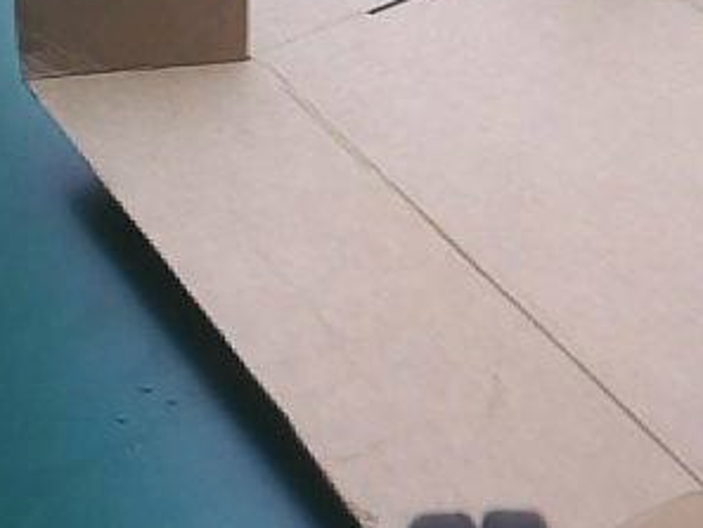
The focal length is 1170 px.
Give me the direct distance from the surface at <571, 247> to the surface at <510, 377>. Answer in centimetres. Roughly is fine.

6 centimetres

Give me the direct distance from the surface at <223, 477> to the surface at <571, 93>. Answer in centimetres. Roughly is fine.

20 centimetres

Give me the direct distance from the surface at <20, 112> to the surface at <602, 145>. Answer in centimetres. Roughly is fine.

23 centimetres

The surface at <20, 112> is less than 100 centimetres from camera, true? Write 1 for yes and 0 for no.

1

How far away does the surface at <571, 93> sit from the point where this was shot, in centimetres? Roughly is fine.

45 centimetres

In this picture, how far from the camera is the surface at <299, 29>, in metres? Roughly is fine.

0.50 metres

